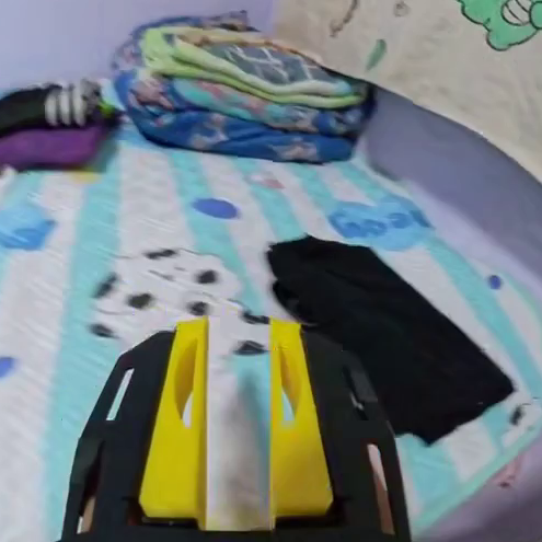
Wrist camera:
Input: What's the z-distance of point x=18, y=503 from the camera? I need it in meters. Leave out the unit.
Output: 0.134
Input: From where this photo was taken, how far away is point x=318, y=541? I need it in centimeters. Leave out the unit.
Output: 4.1
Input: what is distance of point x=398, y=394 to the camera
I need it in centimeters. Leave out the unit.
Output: 29.1
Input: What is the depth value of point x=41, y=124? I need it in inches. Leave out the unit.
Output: 18.1
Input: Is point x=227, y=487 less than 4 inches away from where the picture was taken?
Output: no
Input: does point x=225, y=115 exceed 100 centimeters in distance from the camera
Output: no
